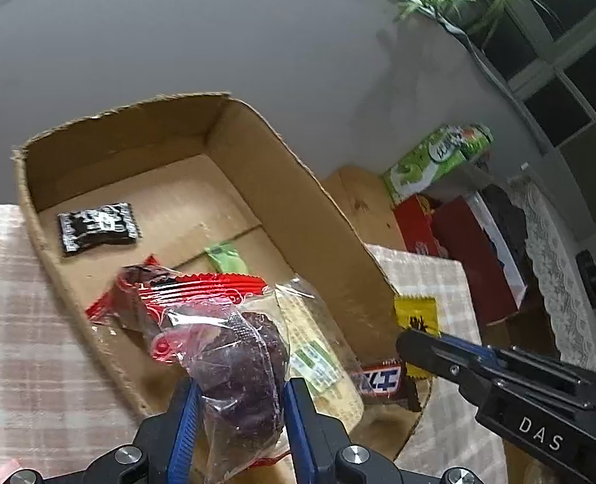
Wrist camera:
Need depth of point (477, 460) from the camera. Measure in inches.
Estimated at 12 inches.
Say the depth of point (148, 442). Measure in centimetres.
Close to 7 centimetres.
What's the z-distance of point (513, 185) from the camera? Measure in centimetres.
I'd say 110 centimetres.
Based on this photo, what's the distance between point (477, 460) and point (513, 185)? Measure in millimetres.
Roughly 1075 millimetres in a straight line.
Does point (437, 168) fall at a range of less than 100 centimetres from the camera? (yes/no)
yes
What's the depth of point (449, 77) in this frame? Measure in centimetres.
The camera is 66 centimetres from point (449, 77).
